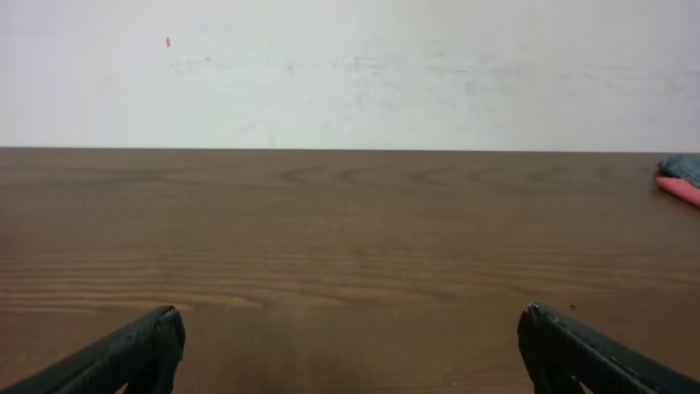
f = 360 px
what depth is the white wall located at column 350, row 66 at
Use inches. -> The depth is 21.8 in.
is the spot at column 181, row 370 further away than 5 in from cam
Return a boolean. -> true
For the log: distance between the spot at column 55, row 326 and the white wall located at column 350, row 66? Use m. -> It's about 0.475 m.
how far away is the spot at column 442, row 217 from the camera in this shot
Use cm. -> About 45.5 cm.
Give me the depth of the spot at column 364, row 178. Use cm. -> Somewhere near 53.4 cm.
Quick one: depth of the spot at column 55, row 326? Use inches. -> That's 11.3 in.
